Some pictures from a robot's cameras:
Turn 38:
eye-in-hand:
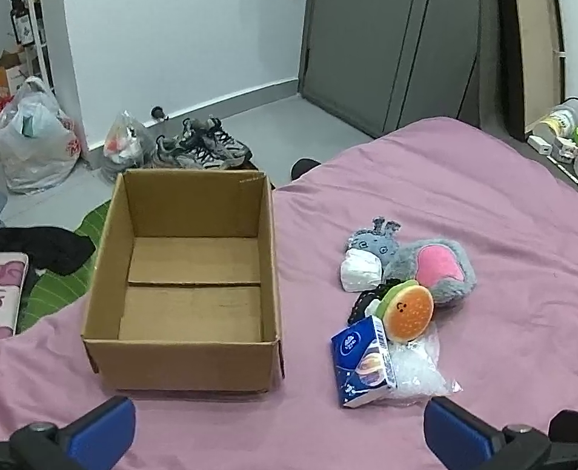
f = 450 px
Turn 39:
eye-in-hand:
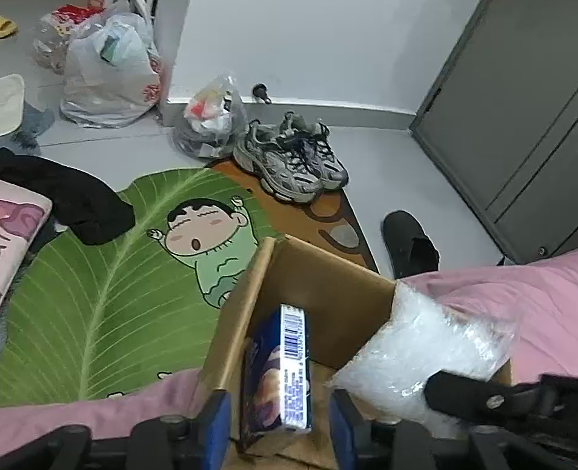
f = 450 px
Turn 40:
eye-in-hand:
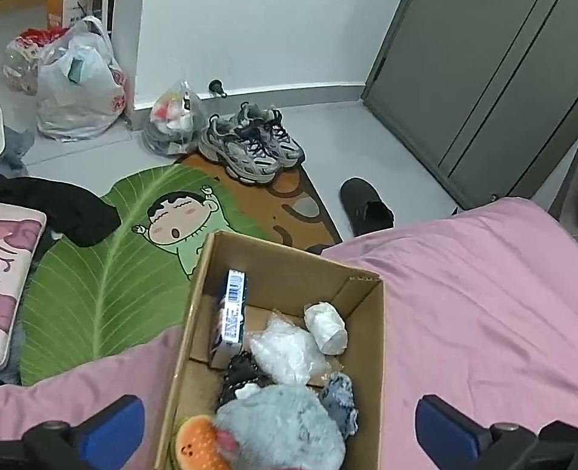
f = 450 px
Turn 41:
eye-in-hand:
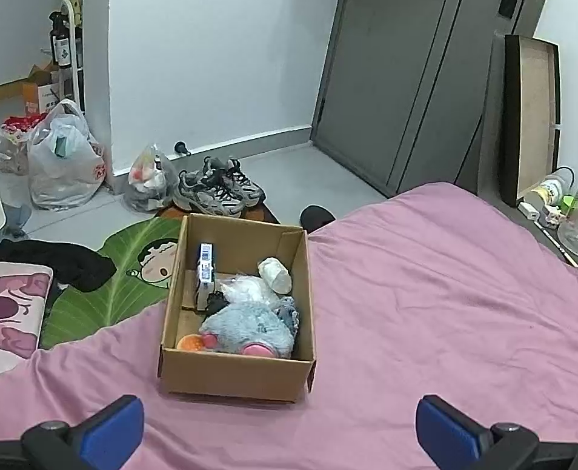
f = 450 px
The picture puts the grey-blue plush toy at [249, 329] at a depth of 44.8 centimetres.
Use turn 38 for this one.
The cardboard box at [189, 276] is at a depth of 46.4 centimetres.
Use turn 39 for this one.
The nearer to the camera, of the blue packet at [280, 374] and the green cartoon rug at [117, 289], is the blue packet.
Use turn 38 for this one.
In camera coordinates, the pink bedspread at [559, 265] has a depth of 52.3 centimetres.
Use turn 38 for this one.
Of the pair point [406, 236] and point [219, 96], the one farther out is point [219, 96].
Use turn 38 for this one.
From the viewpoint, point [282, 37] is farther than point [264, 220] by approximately 116.3 centimetres.
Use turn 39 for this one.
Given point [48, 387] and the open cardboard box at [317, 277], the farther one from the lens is point [48, 387].
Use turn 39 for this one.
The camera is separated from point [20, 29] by 132.3 centimetres.
